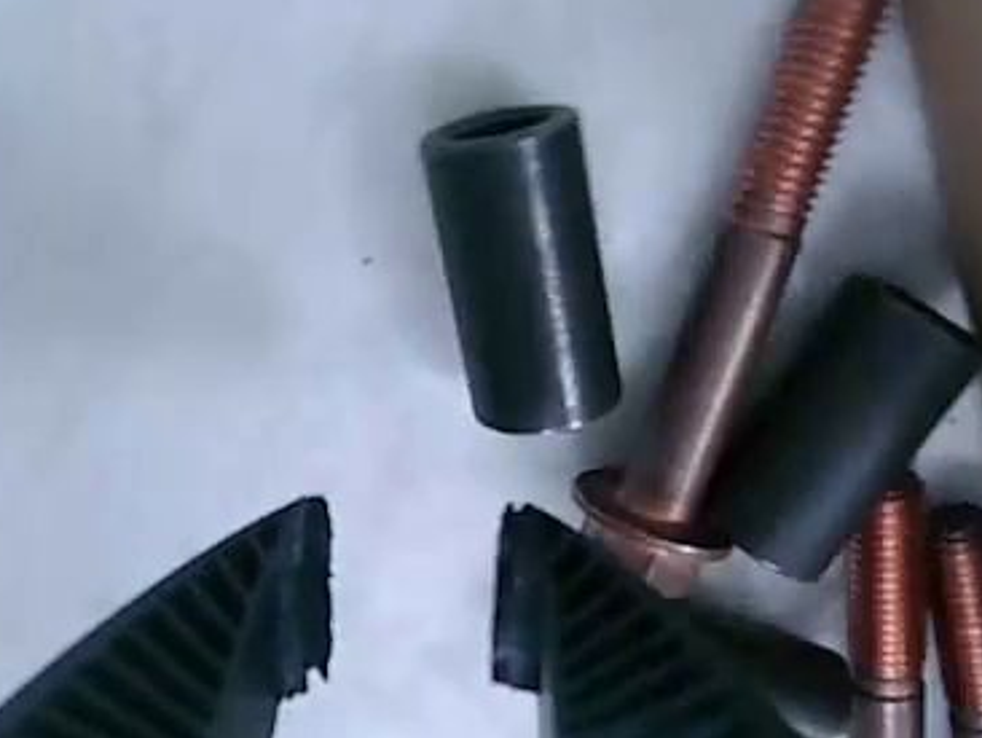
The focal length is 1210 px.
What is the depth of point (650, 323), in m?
0.150
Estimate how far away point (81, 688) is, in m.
0.102
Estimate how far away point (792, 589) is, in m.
0.167
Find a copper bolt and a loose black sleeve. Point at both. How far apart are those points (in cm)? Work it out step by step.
Copper bolt: at (733, 285), depth ≈ 14.4 cm
Loose black sleeve: at (519, 269), depth ≈ 13.5 cm
Difference in the image plane ≈ 2.6 cm
Depth difference = 14.4 - 13.5 = 0.9 cm
Total distance = sqrt(difference in the image plane^2 + depth difference^2) = sqrt(2.6^2 + 0.9^2) = 2.8 cm
